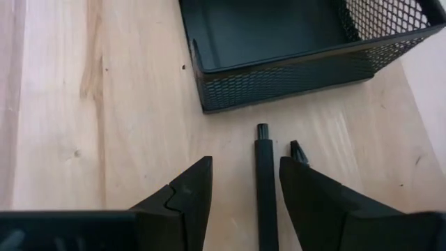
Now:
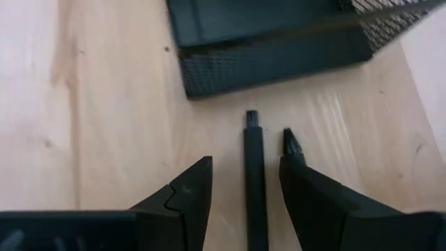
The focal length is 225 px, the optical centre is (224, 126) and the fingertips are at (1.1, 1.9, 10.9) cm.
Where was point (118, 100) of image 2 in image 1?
[140, 113]
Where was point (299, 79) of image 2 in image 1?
[306, 95]
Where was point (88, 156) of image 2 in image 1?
[113, 165]
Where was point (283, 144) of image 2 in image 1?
[290, 155]
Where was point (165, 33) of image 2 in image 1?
[183, 53]
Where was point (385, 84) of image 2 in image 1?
[386, 99]
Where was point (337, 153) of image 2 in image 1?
[342, 164]
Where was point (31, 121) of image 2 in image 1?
[62, 133]
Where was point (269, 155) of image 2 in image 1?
[278, 165]
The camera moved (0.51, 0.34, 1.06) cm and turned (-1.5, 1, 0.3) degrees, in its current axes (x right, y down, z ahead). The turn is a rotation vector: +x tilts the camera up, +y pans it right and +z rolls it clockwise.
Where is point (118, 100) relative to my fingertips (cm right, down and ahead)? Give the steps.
Match in image 1: (140, 113)
Lens distortion: small
Without the rotation = (140, 113) rotated by (1.5, -1, -0.3) degrees = (135, 107)
Parallax in x = 135 - 118 = 17 px
Pixels from centre = 135 - 224 = -89 px
Depth = (focal length × move right - pixels from centre × move ahead) / parallax = (225 × 0.51 - (-89) × 1.06) / 17 = (114.75 - (-94.34)) / 17 = 209.09 / 17 = 12.3 cm
Right of the camera = (x - centre x) × depth / focal length = (118 - 224) × 12.3 / 225 = -5.8 cm
Down from the camera = (y - centre y) × depth / focal length = (100 - 126) × 12.3 / 225 = -1.4 cm
Offset = (right, down, depth) - fingertips = (-5.8, -1.4, 12.3) - (1.1, 1.9, 10.9) = (-6.9, -3.3, 1.4) cm
Between the fingers? no
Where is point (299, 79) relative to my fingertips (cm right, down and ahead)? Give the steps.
Match in image 1: (306, 95)
Lens distortion: small
Without the rotation = (306, 95) rotated by (1.5, -1, -0.3) degrees = (302, 89)
Parallax in y = 89 - 79 = 10 px
Pixels from centre = 89 - 126 = -37 px
Depth = (focal length × move down - pixels from centre × move ahead) / parallax = (225 × 0.34 - (-37) × 1.06) / 10 = (76.5 - (-39.22)) / 10 = 115.72 / 10 = 11.6 cm
Right of the camera = (x - centre x) × depth / focal length = (299 - 224) × 11.6 / 225 = 3.9 cm
Down from the camera = (y - centre y) × depth / focal length = (79 - 126) × 11.6 / 225 = -2.4 cm
Offset = (right, down, depth) - fingertips = (3.9, -2.4, 11.6) - (1.1, 1.9, 10.9) = (2.8, -4.3, 0.7) cm
Between the fingers? no
